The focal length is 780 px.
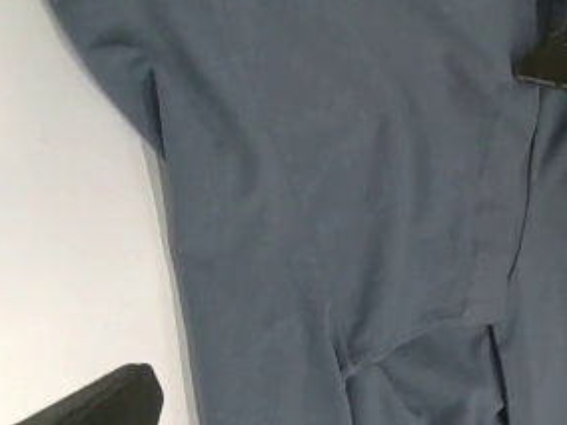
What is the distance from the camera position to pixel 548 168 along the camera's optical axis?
0.424 meters

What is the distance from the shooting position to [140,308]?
0.343 m

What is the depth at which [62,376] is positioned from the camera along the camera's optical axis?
33.0 cm

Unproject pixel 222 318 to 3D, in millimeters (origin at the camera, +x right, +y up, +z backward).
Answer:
(-27, -47, -352)

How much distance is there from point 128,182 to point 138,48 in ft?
0.178

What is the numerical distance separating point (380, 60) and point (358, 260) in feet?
0.316

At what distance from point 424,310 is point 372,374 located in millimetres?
43

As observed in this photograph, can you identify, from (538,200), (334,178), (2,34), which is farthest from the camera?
(538,200)

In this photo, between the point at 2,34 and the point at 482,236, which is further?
the point at 482,236

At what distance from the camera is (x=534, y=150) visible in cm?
41.9

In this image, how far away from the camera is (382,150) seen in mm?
382

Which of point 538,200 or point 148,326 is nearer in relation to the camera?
point 148,326

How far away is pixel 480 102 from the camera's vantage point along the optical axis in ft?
1.327

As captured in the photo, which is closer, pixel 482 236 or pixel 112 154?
pixel 112 154

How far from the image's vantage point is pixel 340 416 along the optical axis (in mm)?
377

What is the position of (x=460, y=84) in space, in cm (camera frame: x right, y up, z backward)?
(9.1, 6.6, -40.0)

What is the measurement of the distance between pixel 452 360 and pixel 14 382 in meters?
0.216

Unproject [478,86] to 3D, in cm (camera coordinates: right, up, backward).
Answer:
(10.1, 6.6, -40.4)

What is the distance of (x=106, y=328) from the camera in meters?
0.337

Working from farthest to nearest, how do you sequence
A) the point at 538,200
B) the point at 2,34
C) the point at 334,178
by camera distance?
the point at 538,200 > the point at 334,178 > the point at 2,34

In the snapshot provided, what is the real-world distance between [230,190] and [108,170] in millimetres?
51

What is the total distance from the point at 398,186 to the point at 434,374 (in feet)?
0.338

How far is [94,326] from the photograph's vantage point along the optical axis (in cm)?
33.5
